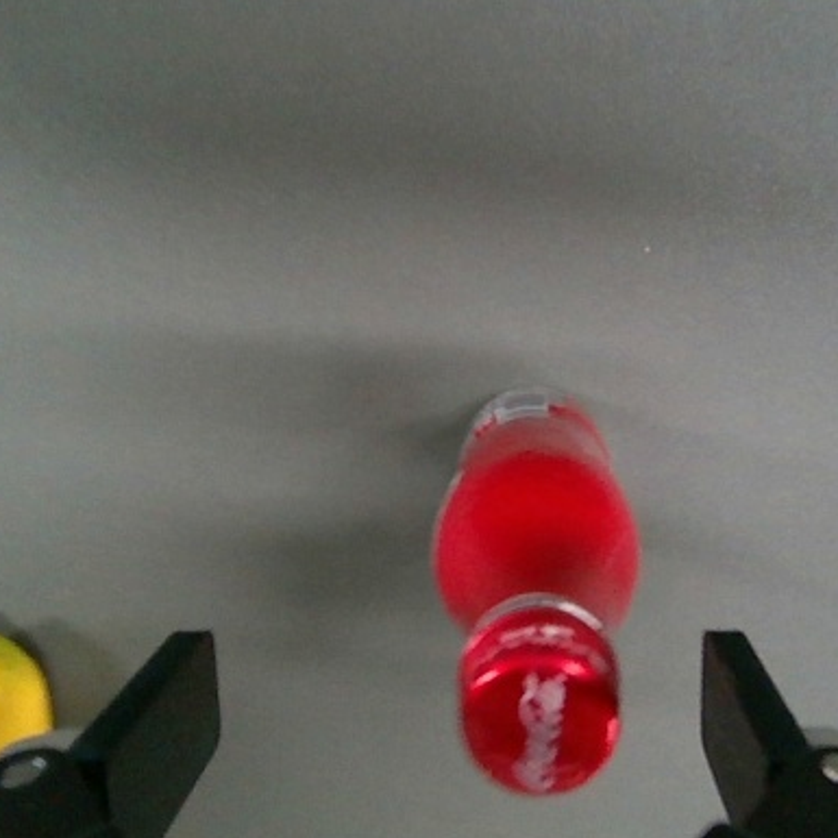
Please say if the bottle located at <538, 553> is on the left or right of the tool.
right
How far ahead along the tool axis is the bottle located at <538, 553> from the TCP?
0.6 inches
